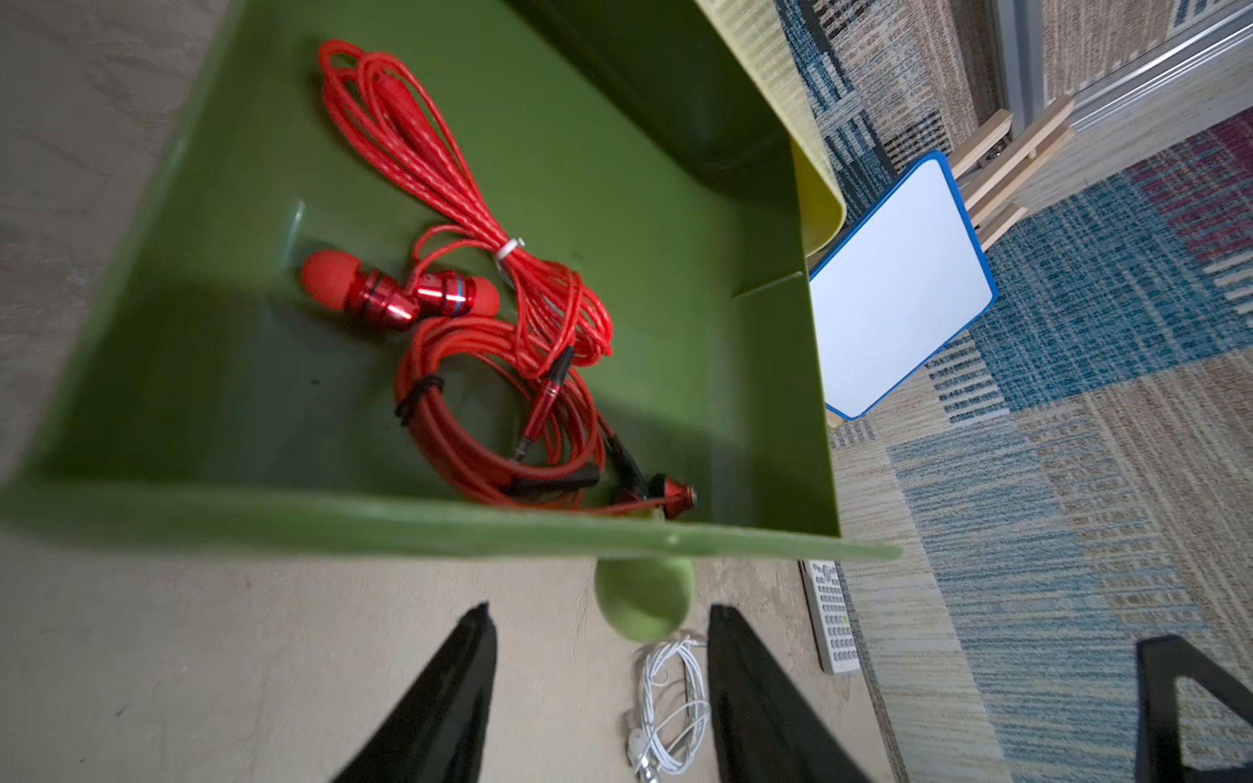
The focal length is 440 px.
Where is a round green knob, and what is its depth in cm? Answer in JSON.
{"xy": [644, 600], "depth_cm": 9.4}
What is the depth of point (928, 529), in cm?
58.3
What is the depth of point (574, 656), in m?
0.270
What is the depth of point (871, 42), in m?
0.436
